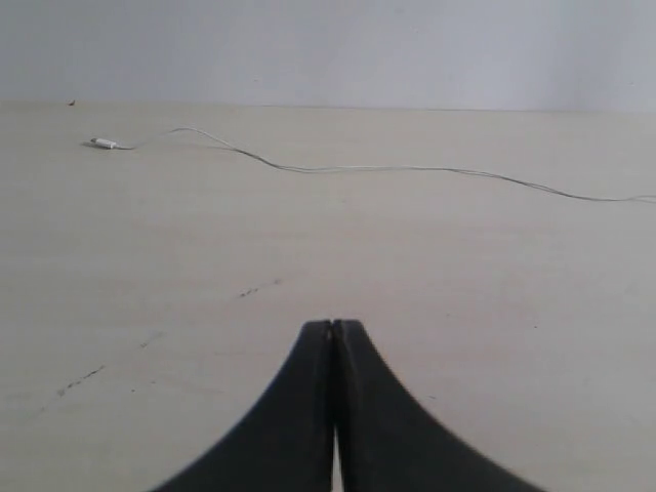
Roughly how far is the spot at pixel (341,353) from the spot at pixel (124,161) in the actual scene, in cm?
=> 49.6 centimeters
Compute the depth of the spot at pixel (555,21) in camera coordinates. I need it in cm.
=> 63.6 centimeters
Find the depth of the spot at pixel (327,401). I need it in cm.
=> 8.8 centimeters
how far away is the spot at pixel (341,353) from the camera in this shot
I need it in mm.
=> 98 millimeters
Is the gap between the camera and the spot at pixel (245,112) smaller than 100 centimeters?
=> yes
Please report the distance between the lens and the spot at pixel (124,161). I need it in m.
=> 0.535 meters
